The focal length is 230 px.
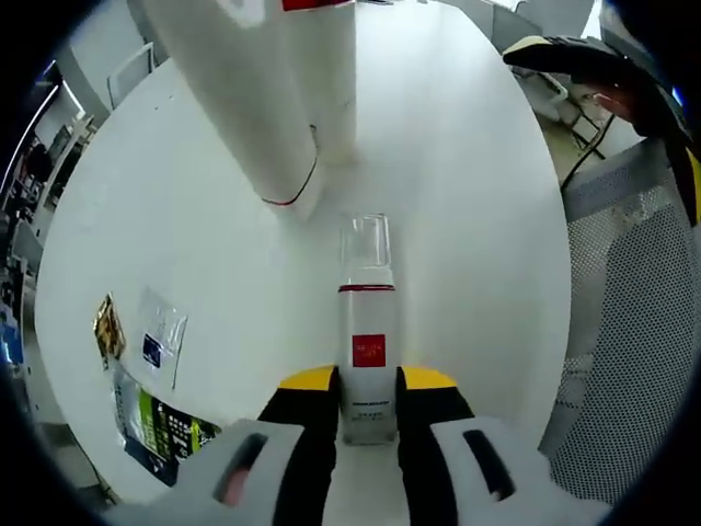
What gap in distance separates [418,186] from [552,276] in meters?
0.14

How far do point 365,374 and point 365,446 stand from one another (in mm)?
64

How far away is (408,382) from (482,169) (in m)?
0.18

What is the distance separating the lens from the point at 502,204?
6.18 inches

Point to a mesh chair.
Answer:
[624, 329]

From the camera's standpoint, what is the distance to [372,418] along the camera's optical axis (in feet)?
0.30

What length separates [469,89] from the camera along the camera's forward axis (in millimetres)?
210

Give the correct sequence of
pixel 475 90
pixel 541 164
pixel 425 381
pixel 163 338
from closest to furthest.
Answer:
pixel 425 381 → pixel 163 338 → pixel 541 164 → pixel 475 90

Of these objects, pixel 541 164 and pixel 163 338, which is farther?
pixel 541 164

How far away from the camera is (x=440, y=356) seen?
0.13 metres

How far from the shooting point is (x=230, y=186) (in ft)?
0.53

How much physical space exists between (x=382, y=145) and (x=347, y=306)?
137 mm

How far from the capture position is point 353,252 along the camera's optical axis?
11.8 cm

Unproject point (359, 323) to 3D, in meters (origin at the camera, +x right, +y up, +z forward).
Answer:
(0.002, -0.028, 0.101)

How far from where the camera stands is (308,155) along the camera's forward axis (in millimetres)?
112

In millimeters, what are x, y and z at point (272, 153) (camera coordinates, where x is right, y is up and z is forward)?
(-35, 45, 85)

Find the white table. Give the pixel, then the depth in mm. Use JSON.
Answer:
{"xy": [175, 218], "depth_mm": 155}

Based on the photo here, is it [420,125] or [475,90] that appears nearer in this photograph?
[420,125]

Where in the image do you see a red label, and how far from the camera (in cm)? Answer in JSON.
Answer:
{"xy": [368, 351], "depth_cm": 9.8}

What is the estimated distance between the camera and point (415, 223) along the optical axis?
15.1cm
